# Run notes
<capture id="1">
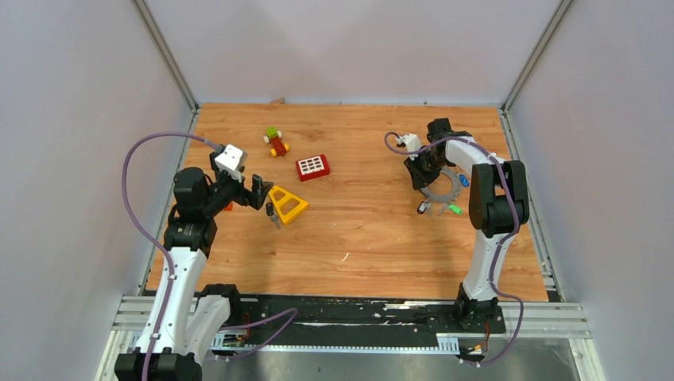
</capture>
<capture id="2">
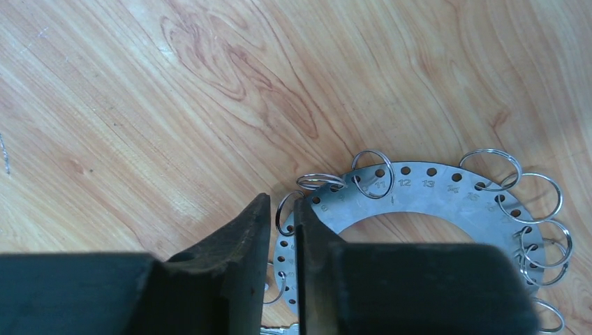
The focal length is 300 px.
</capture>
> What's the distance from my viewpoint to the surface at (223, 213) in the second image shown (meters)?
0.165 meters
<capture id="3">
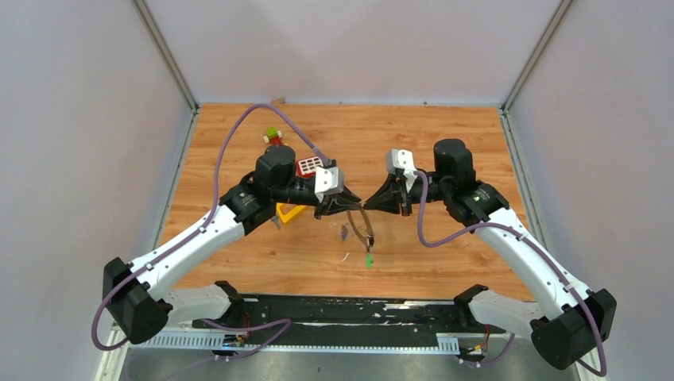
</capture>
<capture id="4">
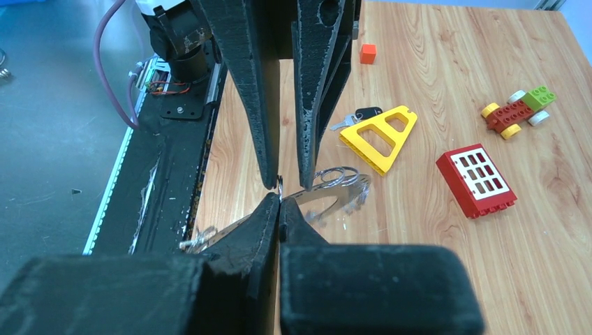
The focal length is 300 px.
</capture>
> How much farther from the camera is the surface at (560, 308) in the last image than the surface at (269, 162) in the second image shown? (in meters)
0.232 meters
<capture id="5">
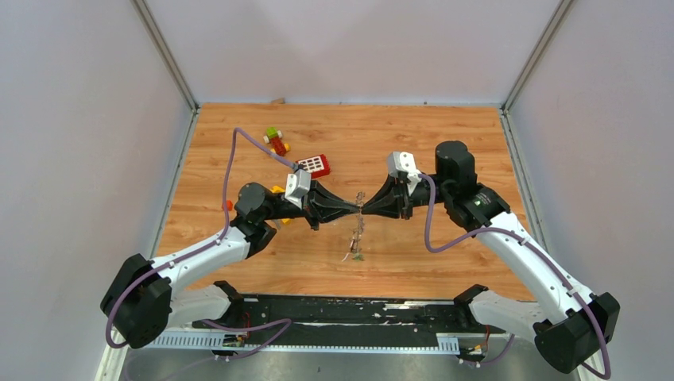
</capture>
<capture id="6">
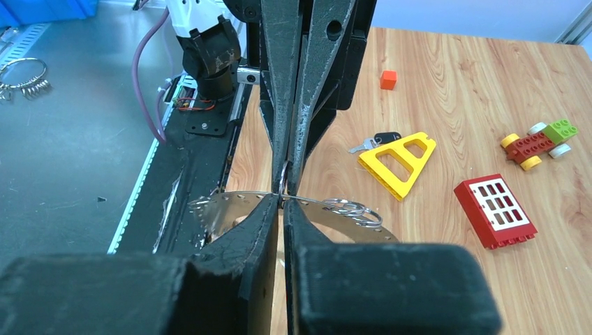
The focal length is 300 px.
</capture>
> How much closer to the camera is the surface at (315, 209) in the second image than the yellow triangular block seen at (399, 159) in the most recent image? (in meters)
0.343 meters
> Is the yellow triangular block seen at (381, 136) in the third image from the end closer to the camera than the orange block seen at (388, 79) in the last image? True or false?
true
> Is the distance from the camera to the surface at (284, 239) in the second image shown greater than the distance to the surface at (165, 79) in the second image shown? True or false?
true
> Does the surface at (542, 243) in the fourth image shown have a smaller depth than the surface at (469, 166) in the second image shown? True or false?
false
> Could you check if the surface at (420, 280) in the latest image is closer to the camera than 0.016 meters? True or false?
false
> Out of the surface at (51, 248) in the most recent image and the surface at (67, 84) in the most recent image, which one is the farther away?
the surface at (67, 84) in the most recent image
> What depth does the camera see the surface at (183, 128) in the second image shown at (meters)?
0.146 meters
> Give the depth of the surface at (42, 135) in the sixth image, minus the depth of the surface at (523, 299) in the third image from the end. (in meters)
0.128 meters
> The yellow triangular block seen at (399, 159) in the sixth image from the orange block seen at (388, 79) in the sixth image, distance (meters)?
0.171 meters
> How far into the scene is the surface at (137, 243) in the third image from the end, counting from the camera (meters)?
0.404 meters
